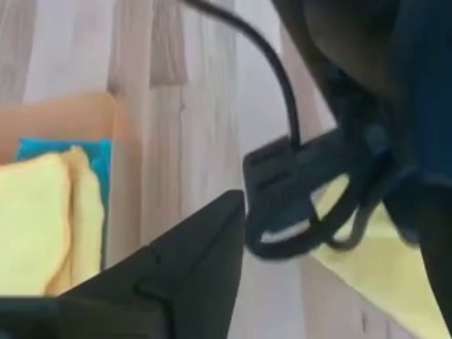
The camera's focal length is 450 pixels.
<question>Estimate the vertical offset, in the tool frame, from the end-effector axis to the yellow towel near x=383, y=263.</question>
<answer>0.166 m down.</answer>
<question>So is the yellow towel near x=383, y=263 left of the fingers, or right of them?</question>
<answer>Right.</answer>
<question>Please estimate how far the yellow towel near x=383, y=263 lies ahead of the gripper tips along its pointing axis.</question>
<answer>0.195 m.</answer>
